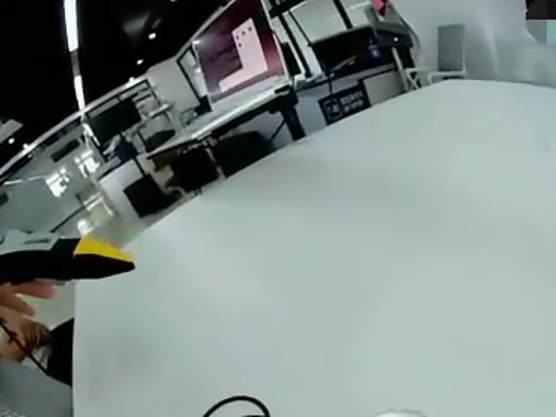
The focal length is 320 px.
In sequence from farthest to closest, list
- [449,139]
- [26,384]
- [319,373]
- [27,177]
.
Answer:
[27,177] → [449,139] → [26,384] → [319,373]

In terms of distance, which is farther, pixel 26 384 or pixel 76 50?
pixel 76 50

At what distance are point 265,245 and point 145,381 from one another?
0.165 meters

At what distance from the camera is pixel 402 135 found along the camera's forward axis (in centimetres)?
47.3

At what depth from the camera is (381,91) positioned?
2.027m

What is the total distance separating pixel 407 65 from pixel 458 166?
2.056m

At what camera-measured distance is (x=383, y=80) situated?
6.582ft

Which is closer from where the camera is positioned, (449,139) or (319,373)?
(319,373)

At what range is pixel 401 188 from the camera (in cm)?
31.6

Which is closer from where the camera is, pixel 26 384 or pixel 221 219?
pixel 26 384

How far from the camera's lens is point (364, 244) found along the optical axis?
0.819ft

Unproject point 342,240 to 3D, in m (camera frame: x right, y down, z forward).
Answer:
(0.054, 0.026, 0.265)

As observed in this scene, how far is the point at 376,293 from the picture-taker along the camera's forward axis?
0.196m

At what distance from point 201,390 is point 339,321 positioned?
96 millimetres

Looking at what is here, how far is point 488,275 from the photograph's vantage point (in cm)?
17.3

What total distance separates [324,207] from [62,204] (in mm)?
4696

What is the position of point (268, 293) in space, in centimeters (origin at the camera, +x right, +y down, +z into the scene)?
(-0.7, 6.4, 23.4)

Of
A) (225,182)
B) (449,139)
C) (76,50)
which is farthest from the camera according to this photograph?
(76,50)

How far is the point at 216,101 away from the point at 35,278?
2.295 feet

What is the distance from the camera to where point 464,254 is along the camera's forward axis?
198 mm

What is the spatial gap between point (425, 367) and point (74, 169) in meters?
4.804

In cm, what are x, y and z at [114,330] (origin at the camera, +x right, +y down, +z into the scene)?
(-15.8, 11.3, 26.2)

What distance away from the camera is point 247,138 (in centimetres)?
228.2
